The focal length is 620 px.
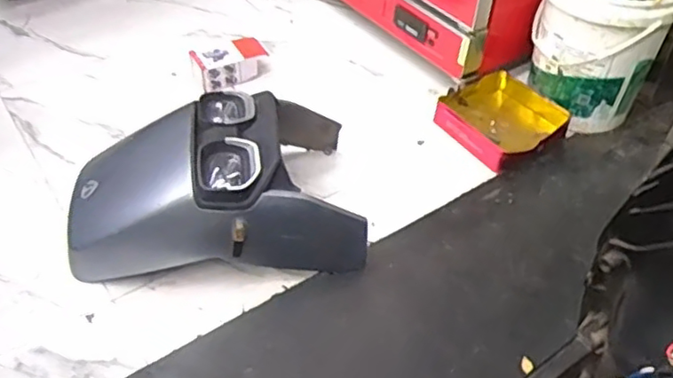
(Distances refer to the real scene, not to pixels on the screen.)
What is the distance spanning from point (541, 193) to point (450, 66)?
0.399m

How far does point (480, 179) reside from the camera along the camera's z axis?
1418mm

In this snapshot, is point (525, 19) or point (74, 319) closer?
point (74, 319)

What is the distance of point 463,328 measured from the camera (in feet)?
3.744

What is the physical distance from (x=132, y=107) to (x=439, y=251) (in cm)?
88.5

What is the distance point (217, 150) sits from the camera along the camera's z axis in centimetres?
113.9

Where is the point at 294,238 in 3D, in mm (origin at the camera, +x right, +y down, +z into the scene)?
(-78, 91, 1145)

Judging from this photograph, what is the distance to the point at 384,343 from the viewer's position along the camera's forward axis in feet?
3.684

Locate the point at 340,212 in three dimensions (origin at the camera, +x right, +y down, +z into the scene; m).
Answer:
(0.007, 0.043, 1.141)

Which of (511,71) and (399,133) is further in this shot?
(511,71)

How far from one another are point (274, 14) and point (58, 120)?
746mm

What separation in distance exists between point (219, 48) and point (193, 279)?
715 mm

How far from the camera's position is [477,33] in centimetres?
150.1

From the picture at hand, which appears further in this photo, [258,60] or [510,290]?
[258,60]

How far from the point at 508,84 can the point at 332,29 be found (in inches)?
21.35

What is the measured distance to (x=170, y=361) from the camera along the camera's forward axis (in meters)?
1.060

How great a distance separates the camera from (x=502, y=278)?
4.054ft

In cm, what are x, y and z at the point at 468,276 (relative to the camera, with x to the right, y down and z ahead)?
(26.4, 17.5, 123.8)

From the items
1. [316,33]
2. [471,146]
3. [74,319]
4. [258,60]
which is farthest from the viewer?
[316,33]

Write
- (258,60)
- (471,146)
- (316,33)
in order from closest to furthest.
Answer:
(471,146) → (258,60) → (316,33)

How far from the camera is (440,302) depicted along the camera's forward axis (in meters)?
1.183

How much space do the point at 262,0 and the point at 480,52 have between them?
29.46 inches

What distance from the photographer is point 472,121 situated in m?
1.529
